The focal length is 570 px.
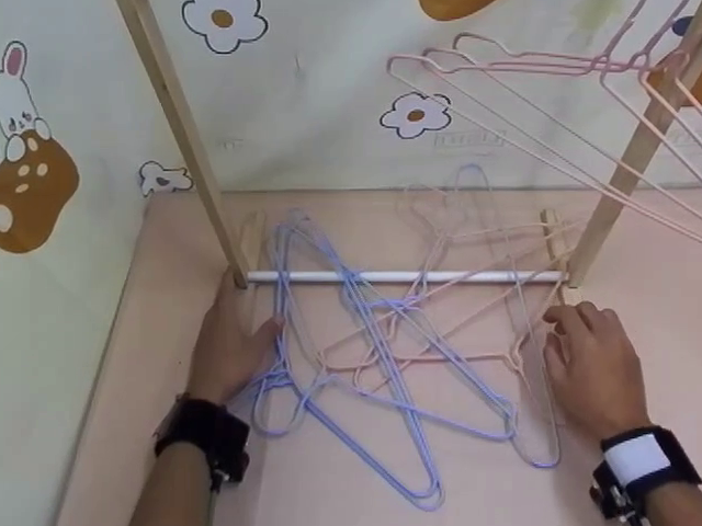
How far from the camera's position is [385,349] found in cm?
70.2

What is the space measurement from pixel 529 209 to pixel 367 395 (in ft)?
1.164

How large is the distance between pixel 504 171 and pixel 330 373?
0.375m

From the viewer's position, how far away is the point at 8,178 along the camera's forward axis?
510mm

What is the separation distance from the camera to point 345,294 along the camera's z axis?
0.745 meters

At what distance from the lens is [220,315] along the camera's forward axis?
0.699 metres

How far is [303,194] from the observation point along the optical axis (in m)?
0.832

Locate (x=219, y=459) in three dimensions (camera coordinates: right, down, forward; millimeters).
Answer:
(-130, 192, 580)

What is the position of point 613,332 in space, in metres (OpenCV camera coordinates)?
(0.272, 0.071, 0.602)

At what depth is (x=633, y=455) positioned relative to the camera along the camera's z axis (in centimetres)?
52.2

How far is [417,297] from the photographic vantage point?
2.394ft

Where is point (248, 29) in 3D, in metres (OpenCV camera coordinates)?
(-0.105, -0.238, 0.566)

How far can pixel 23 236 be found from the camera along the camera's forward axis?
0.558m

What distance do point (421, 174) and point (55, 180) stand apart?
461 mm

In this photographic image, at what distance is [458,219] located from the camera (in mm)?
810
